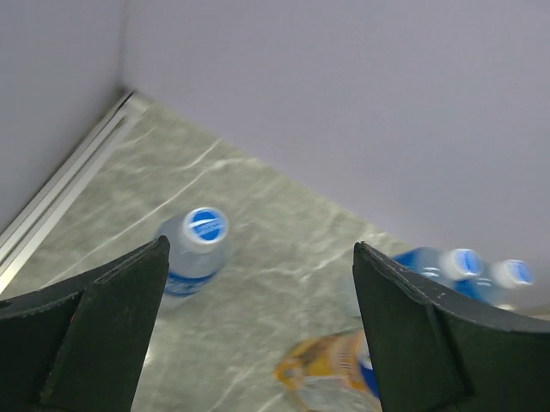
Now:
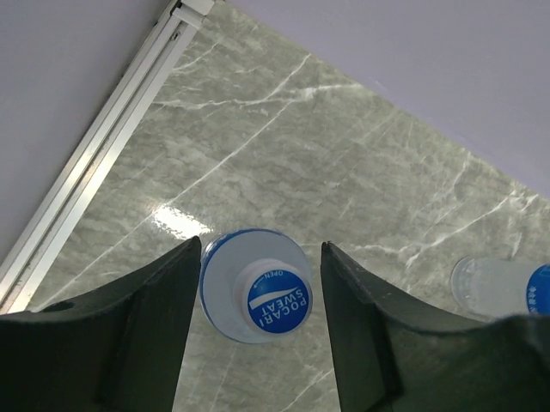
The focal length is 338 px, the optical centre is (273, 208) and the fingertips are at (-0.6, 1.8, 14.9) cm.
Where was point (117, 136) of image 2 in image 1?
[71, 189]
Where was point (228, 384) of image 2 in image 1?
[164, 387]
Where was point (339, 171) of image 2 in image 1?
[246, 216]
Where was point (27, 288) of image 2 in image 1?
out of view
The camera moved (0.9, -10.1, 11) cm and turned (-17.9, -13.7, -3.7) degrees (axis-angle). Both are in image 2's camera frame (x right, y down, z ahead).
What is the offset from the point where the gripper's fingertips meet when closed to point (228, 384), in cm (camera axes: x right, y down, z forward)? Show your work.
Match in image 1: (164, 387)
Lens distortion: small
Corrected for the turn = (164, 387) rotated by (17.9, 13.7, 3.7) degrees = (249, 259)
Shift in y = 259 - 384 = -125 px
Pixels from centre = 259 - 208 = 51 px
Depth = (focal length × move down - pixels from centre × move ahead) / shift = (338 × (-10.1) - 51 × 11) / (-125) = (-3413.8 - 561) / (-125) = -3974.8 / (-125) = 31.8 cm
Right of the camera ≈ -4.3 cm
Down from the camera ≈ 16.8 cm
From the fingertips = (right, down, depth) - fingertips = (-4.3, 16.8, 31.8) - (-0.6, 1.8, 14.9) = (-3.7, 15.0, 16.9) cm
Between the fingers? no
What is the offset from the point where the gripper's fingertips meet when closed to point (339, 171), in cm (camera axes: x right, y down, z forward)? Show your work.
Match in image 1: (246, 216)
Lens distortion: small
Corrected for the turn = (246, 216) rotated by (17.9, 13.7, 3.7) degrees = (332, 108)
Shift in y = 108 - 171 = -63 px
Pixels from centre = 108 - 208 = -100 px
Depth = (focal length × move down - pixels from centre × move ahead) / shift = (338 × (-10.1) - (-100) × 11) / (-63) = (-3413.8 - (-1100)) / (-63) = -2313.8 / (-63) = 36.7 cm
Right of the camera = (x - centre x) × depth / focal length = (339 - 273) × 36.7 / 338 = 7.2 cm
Down from the camera = (y - centre y) × depth / focal length = (171 - 208) × 36.7 / 338 = -4.0 cm
From the fingertips = (right, down, depth) - fingertips = (7.2, -4.0, 36.7) - (-0.6, 1.8, 14.9) = (7.8, -5.8, 21.8) cm
Between the fingers? no
